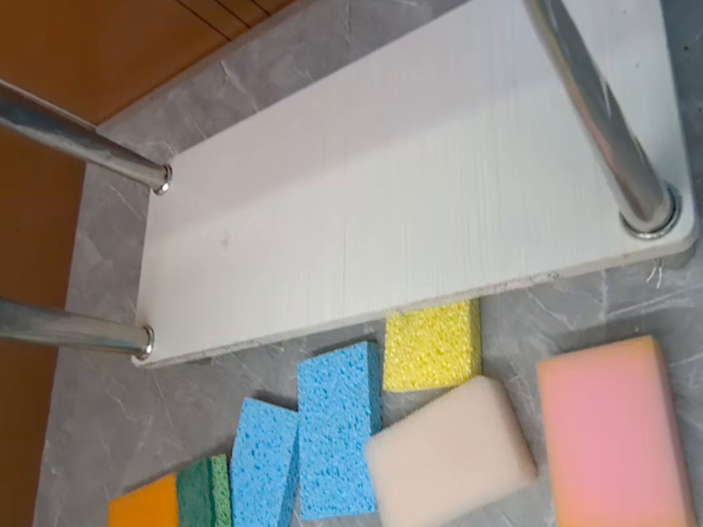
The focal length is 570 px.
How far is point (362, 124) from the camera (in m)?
0.43
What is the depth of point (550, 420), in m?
0.34
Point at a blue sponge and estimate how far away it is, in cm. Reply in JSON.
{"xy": [341, 377], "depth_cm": 45.7}
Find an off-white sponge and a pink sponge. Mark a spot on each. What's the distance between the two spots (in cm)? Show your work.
Off-white sponge: pixel (453, 458), depth ≈ 37.5 cm
Pink sponge: pixel (622, 497), depth ≈ 30.9 cm
Difference in the image plane ≈ 8.9 cm
Depth difference = 37.5 − 30.9 = 6.6 cm
Total distance = √(difference in the image plane² + depth difference²) = √(8.9² + 6.6²) = 11.1 cm
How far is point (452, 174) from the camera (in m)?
0.38
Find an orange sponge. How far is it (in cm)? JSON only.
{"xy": [144, 518], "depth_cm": 55.2}
